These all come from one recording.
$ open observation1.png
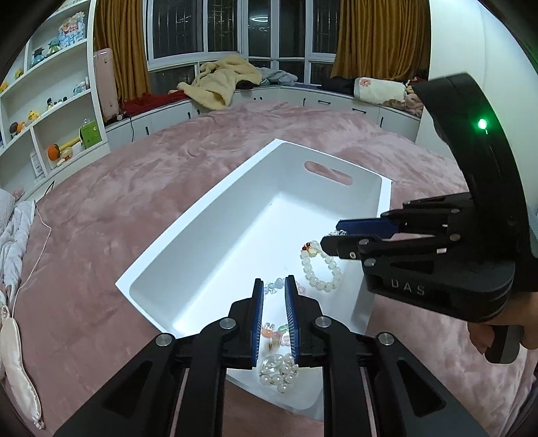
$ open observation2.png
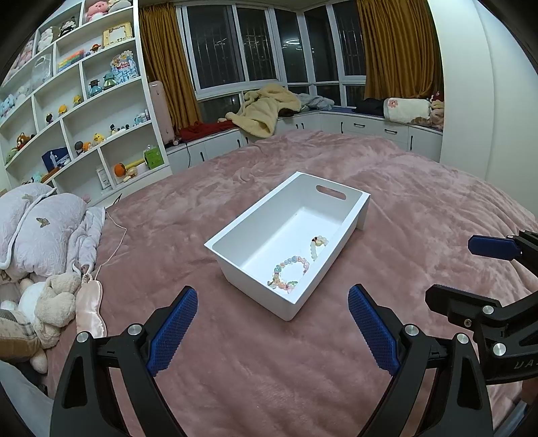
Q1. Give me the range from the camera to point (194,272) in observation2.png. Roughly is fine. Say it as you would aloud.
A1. four hundred eighteen millimetres

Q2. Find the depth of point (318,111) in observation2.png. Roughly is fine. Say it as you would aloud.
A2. two thousand fifty-five millimetres

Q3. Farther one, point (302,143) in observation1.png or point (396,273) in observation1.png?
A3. point (302,143) in observation1.png

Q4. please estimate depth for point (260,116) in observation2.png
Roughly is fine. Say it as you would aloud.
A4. one thousand seven hundred forty-seven millimetres

